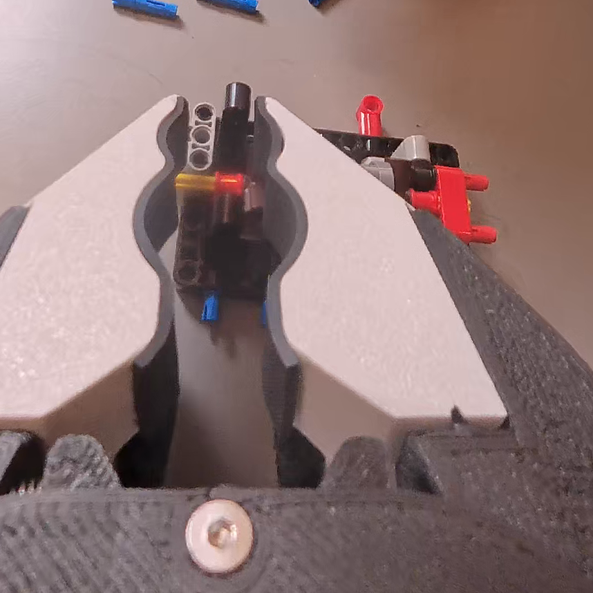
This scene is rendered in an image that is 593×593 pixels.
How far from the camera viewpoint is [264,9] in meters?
0.193

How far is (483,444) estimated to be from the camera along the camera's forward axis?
0.233 ft

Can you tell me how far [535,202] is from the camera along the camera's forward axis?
203mm

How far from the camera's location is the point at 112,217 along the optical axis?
0.089m

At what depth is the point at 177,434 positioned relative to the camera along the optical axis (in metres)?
0.156

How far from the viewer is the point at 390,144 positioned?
17.7 centimetres

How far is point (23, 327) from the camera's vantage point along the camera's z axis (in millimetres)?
73
